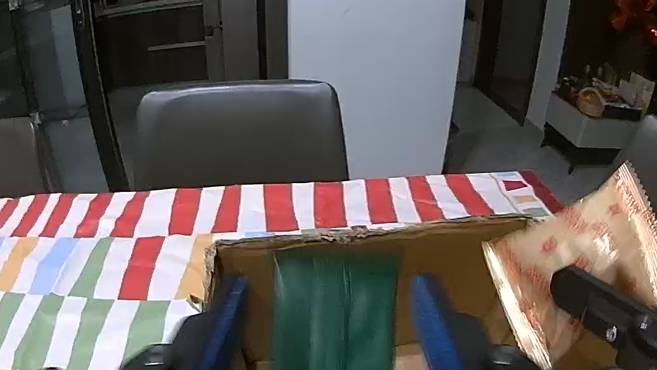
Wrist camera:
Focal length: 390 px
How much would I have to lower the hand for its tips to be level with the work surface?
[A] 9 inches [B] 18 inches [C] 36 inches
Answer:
A
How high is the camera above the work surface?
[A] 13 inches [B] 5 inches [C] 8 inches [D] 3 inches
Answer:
A
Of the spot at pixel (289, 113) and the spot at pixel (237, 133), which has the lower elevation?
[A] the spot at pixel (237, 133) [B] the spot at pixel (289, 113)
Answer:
A
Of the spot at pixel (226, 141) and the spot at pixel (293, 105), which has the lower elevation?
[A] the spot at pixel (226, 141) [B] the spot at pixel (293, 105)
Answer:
A
